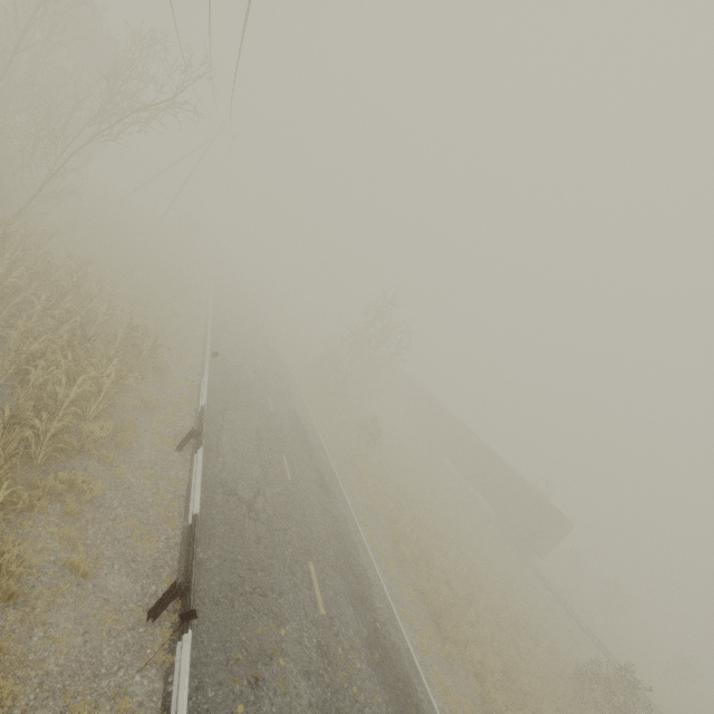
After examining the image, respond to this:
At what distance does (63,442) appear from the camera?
7.95 metres

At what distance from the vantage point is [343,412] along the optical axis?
2869 centimetres

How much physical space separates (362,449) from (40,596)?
18.8m

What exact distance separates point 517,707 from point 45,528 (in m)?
15.9

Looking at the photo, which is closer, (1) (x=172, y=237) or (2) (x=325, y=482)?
(2) (x=325, y=482)

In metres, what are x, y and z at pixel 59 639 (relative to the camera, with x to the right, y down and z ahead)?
(-4.38, 4.16, 5.25)

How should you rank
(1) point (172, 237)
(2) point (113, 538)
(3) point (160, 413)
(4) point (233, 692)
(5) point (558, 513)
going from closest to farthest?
(4) point (233, 692) → (2) point (113, 538) → (3) point (160, 413) → (5) point (558, 513) → (1) point (172, 237)

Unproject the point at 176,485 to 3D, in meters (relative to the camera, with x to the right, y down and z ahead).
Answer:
(-4.81, 3.44, 9.54)

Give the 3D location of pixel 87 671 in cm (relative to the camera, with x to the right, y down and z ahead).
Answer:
(-398, 464, 528)

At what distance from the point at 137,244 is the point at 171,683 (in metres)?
27.0

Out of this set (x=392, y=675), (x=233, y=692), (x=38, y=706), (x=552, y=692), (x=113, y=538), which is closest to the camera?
(x=38, y=706)

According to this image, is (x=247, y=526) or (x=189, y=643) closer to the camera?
(x=189, y=643)

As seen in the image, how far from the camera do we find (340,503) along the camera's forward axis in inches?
594

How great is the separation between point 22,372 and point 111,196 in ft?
104

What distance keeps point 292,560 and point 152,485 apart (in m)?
4.26

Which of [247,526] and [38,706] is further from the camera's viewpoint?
[247,526]

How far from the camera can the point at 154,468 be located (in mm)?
9539

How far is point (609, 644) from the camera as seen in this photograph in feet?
92.3

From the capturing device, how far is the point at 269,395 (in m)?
19.4

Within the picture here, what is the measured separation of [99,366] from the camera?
964 cm

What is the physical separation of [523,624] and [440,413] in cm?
2498
